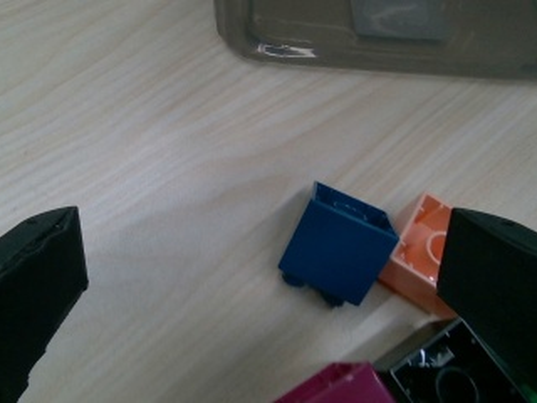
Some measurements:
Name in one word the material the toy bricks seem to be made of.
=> Plastic
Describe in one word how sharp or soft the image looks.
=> Soft
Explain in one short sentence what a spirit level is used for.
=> A spirit level shows whether a surface is perfectly horizontal or vertical.
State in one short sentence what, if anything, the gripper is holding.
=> The gripper is open and isn't holding anything.
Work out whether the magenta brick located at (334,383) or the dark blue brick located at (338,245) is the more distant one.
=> dark blue brick
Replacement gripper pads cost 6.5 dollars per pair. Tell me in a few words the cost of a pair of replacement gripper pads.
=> 6.5 dollars per pair
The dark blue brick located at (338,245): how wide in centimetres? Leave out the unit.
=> 3.2
